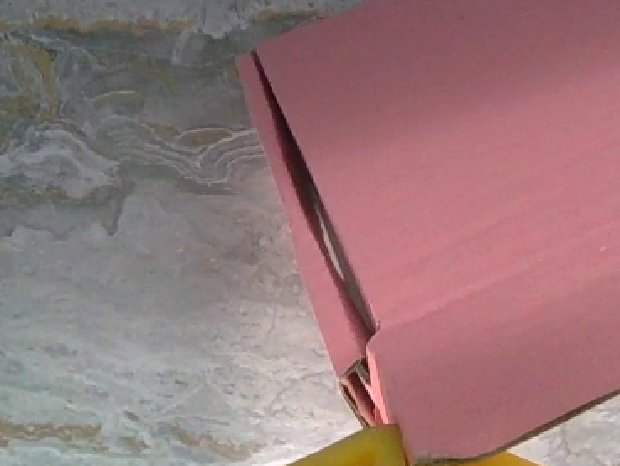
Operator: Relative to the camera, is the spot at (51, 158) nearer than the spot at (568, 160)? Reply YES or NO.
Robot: NO
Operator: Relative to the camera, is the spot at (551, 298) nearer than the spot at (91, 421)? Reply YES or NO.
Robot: YES
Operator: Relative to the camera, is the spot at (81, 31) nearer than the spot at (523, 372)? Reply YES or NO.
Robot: NO
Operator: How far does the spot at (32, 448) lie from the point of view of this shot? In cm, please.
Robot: 23.3 cm
